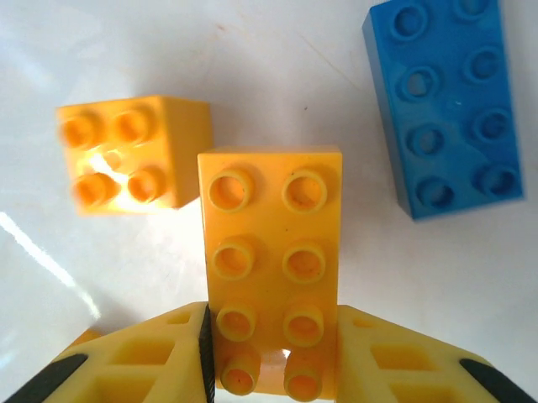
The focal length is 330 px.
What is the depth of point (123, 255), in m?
0.145
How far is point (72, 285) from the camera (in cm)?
15.4
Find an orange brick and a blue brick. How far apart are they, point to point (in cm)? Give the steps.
Orange brick: at (133, 149), depth ≈ 9.0 cm
Blue brick: at (435, 50), depth ≈ 8.9 cm
Offset in the image plane ≈ 8.7 cm
Depth offset = 9.0 - 8.9 = 0.1 cm
Distance = √(offset in the image plane² + depth offset²) = √(8.7² + 0.1²) = 8.7 cm
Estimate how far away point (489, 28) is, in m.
0.087
